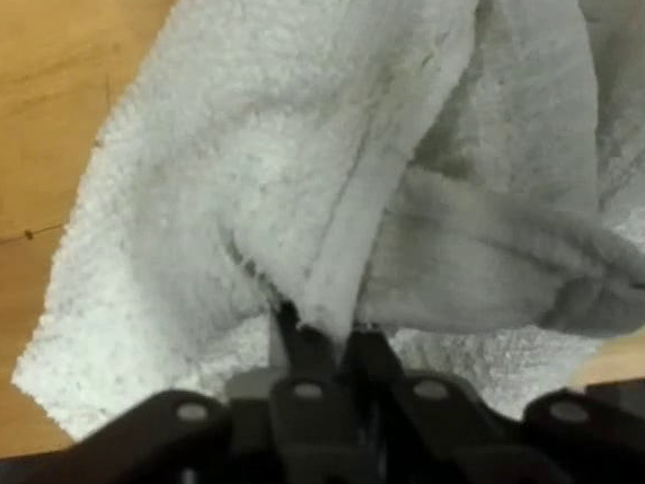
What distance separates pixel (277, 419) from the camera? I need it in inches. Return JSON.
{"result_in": 4.7}
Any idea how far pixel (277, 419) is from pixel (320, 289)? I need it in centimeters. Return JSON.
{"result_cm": 3.8}
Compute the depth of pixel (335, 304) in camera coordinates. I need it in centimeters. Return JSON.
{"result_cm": 15.3}
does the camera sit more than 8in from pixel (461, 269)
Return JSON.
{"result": false}
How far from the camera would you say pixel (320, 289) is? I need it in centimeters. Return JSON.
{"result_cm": 15.3}
